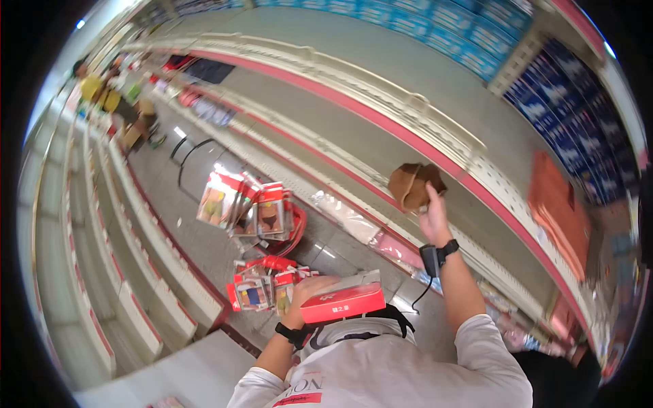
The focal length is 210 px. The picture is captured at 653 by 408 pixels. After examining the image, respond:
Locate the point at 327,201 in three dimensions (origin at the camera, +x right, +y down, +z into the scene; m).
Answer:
(-0.056, -0.082, 1.213)

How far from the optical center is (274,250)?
1218 millimetres

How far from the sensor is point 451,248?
401 mm

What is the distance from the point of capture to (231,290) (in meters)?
0.835

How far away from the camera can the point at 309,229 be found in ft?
4.952

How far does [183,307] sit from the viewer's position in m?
0.906

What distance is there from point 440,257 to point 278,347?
0.395 m

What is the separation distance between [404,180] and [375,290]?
0.267 m

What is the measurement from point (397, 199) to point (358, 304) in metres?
0.260

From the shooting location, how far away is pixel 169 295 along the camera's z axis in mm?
875

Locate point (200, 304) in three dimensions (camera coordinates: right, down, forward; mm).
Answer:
(-918, 599, 1102)

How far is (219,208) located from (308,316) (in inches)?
23.08

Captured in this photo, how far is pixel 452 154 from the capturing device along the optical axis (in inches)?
12.09

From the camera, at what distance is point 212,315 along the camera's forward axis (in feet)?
3.661

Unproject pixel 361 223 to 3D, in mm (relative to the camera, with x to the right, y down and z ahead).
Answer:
(137, 46, 1202)

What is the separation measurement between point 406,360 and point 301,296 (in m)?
0.249

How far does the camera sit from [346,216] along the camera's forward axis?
1231mm
